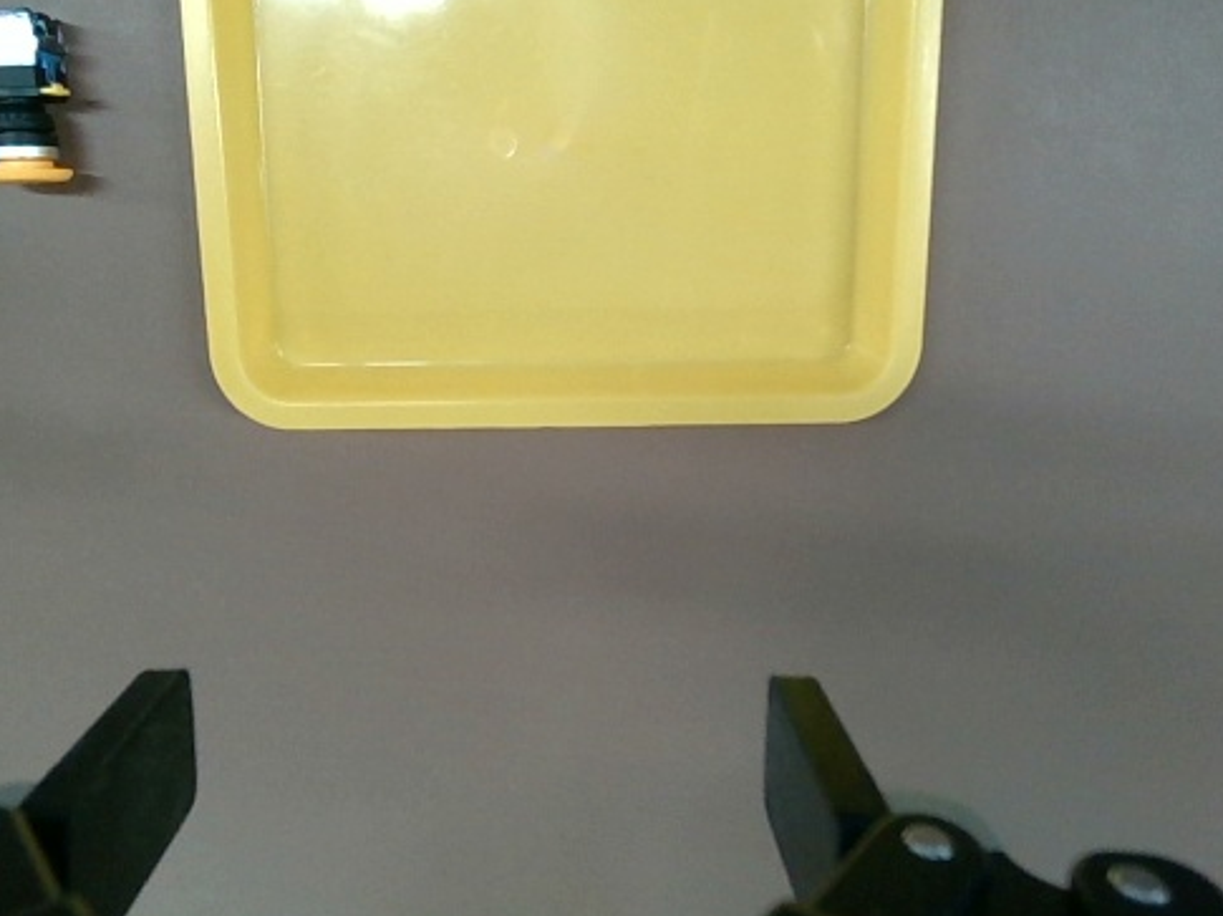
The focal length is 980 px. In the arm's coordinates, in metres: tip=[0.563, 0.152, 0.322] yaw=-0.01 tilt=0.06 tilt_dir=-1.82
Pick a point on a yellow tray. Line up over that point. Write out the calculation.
Yellow tray: at (563, 124)
Where the gripper would land: (534, 351)
Offset right in the image ≈ 0.016 m
Offset up in the image ≈ 0.109 m
Image right, in the arm's axes = (cos(yaw), sin(yaw)) = (cos(-0.01), sin(-0.01)) = (1.000, -0.010)
Image up, in the arm's axes = (-sin(yaw), cos(yaw)) = (0.010, 1.000)
Move = offset right × image right + offset up × image up = 0.016 × (1.000, -0.010) + 0.109 × (0.010, 1.000) = (0.017, 0.109) m
Goal = tip + move = (0.563, 0.152) + (0.017, 0.109) = (0.580, 0.261) m
Length of the move = √(0.017² + 0.109²) = 0.110 m
Already lined up (within 0.02 m)? 0.110 ≥ 0.02, so no
